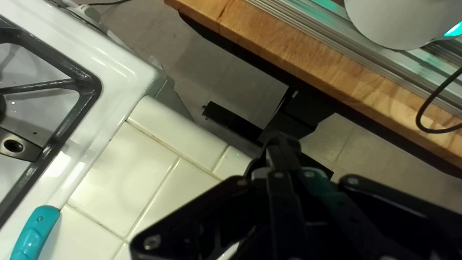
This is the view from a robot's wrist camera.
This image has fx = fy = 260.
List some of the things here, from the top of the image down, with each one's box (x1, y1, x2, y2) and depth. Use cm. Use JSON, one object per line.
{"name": "white gas stove", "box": [0, 0, 167, 259], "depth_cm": 31.5}
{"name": "teal handle utensil", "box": [10, 205, 60, 260], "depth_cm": 27.8}

